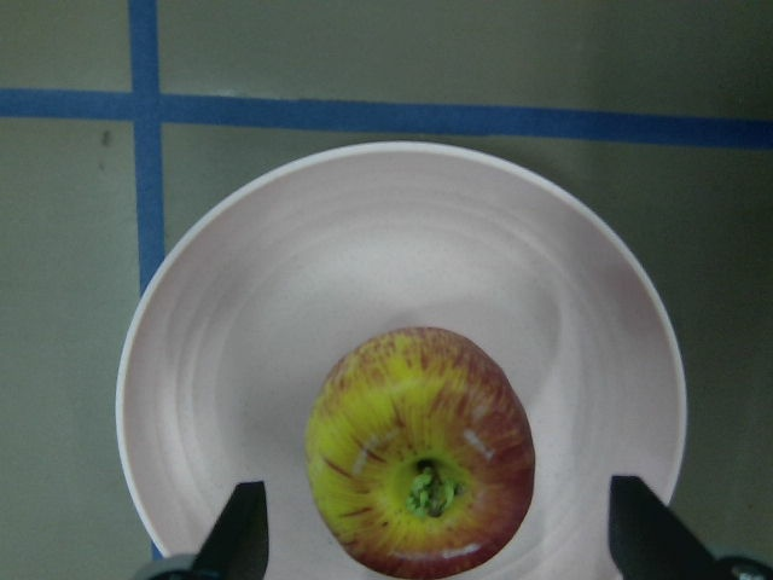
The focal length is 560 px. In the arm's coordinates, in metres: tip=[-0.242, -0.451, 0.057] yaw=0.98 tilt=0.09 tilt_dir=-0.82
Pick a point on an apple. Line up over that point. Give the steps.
Apple: at (419, 447)
Going straight down, the gripper lands at: (433, 492)
Offset right in the picture ≈ -0.004 m
Offset up in the picture ≈ 0.019 m
Picture right, in the arm's axes = (cos(yaw), sin(yaw)) = (cos(0.98), sin(0.98)) = (0.557, 0.830)
Picture up, in the arm's axes = (-sin(yaw), cos(yaw)) = (-0.830, 0.557)
Move = offset right * picture right + offset up * picture up = -0.004 * (0.557, 0.830) + 0.019 * (-0.830, 0.557) = (-0.018, 0.007) m
Goal = tip + move = (-0.242, -0.451) + (-0.018, 0.007) = (-0.260, -0.444) m
Length of the move = sqrt((-0.018)^2 + 0.007^2) = 0.019 m
Already lined up (within 0.02 m)? 0.019 < 0.02, so yes
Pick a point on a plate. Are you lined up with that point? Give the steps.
Plate: at (358, 242)
Going straight down, the gripper lands at: (433, 492)
Offset right in the picture ≈ -0.024 m
Offset up in the picture ≈ 0.067 m
Picture right, in the arm's axes = (cos(yaw), sin(yaw)) = (cos(0.98), sin(0.98)) = (0.557, 0.830)
Picture up, in the arm's axes = (-sin(yaw), cos(yaw)) = (-0.830, 0.557)
Move = offset right * picture right + offset up * picture up = -0.024 * (0.557, 0.830) + 0.067 * (-0.830, 0.557) = (-0.069, 0.017) m
Goal = tip + move = (-0.242, -0.451) + (-0.069, 0.017) = (-0.311, -0.434) m
Length of the move = sqrt((-0.069)^2 + 0.017^2) = 0.071 m
Lined up (within 0.02 m)? 0.071 >= 0.02, so no
